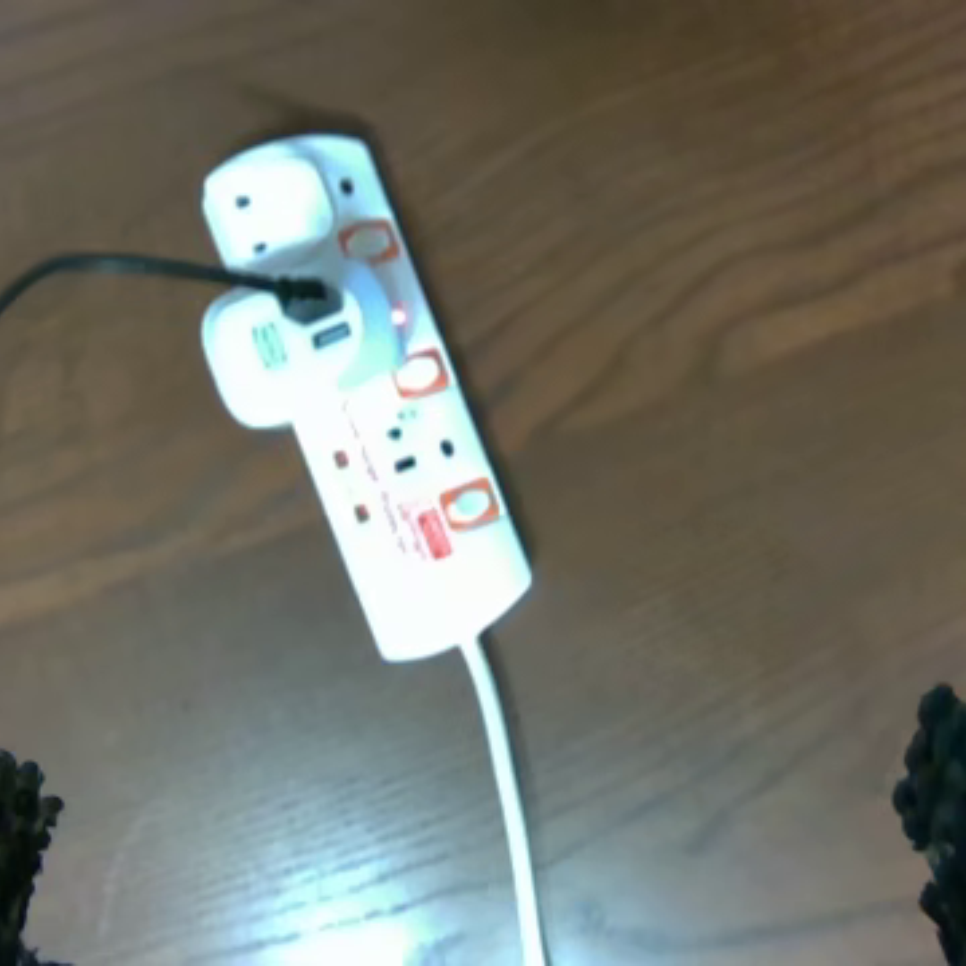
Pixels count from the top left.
Check whether the white adapter at (269, 350) lies right of the TCP. Reply YES or NO.
NO

the socket at (390, 441) less than 18 cm from the end effector fingertips
Reply YES or NO.
NO

What's the along-axis gap between the gripper tips and the white adapter at (269, 350), in centimetres?
22

